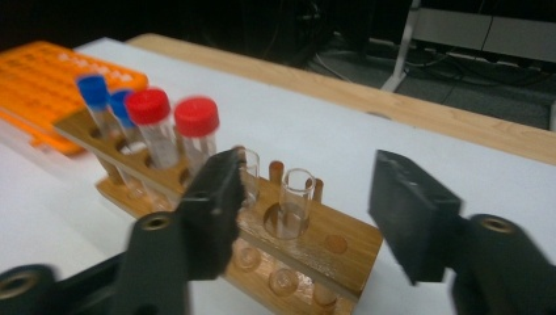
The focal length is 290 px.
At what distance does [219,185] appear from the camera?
0.077m

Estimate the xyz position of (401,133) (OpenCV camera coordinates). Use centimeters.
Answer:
(14.0, -2.7, 32.0)

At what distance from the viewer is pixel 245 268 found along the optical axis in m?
0.197

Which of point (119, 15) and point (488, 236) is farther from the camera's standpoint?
point (119, 15)

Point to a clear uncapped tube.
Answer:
(293, 202)

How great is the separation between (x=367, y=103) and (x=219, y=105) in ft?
0.678

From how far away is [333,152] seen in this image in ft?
0.988

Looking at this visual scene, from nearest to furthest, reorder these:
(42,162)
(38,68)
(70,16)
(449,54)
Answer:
(42,162), (38,68), (70,16), (449,54)

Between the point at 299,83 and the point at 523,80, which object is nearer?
the point at 299,83

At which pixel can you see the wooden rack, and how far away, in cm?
[328,247], 13.0 cm

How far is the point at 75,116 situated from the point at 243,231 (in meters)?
0.172

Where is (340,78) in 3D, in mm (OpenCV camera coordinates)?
(375, -472, 1702)

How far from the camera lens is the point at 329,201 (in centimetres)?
25.4

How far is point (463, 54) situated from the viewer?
5.801 ft

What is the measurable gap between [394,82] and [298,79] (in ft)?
4.212

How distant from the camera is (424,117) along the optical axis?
14.68 inches

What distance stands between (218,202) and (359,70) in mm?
1856

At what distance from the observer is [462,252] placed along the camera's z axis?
0.066 meters

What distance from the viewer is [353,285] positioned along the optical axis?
0.117m
